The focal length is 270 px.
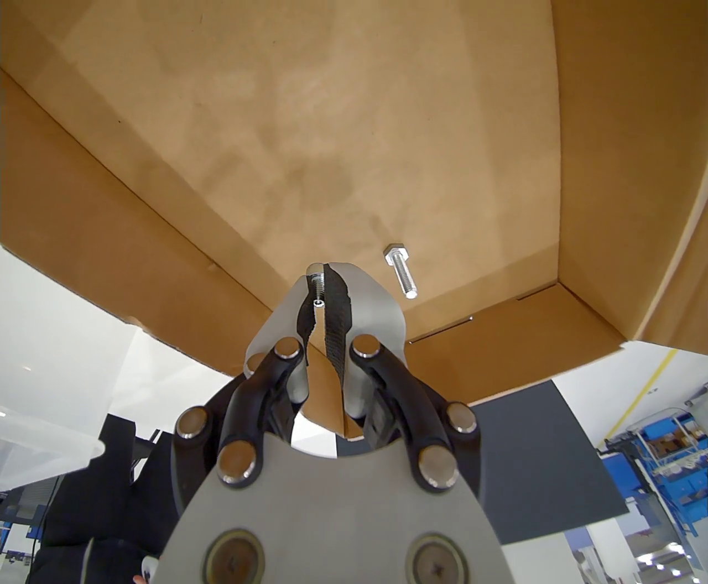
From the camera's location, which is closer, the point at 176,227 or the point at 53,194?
the point at 53,194

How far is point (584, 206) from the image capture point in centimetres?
14.0

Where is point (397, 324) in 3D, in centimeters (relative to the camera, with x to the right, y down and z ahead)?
(2.1, 1.7, 10.1)

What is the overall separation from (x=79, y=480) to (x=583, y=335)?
0.943m

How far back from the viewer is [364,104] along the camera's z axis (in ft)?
0.378

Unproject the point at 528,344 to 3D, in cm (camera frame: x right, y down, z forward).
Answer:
(13.9, 4.8, 19.0)

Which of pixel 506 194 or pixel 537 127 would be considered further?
pixel 506 194

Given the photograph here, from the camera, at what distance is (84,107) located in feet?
0.342

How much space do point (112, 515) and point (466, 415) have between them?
92.4 cm

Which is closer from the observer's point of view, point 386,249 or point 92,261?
point 92,261

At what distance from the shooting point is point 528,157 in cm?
13.6

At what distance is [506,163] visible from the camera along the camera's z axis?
0.137 meters

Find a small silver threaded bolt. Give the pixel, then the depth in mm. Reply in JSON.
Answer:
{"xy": [318, 284], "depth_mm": 129}

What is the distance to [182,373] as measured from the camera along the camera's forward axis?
0.256m

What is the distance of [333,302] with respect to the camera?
11.9 cm

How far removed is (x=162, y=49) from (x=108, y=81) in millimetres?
27

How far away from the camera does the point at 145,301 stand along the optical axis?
0.113 metres

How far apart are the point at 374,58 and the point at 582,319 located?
0.214m
